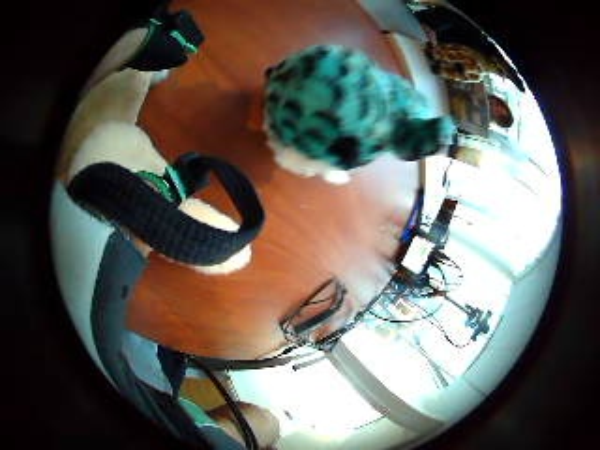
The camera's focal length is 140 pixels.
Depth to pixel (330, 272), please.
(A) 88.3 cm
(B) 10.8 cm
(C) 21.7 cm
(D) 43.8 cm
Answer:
(C) 21.7 cm
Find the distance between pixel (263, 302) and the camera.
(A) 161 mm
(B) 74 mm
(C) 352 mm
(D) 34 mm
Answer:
(A) 161 mm
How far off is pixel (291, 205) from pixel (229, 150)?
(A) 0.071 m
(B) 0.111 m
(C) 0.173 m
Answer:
(A) 0.071 m
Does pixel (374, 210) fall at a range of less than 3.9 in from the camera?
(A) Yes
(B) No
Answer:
(B) No
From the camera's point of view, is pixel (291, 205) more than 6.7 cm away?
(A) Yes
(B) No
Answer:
(A) Yes
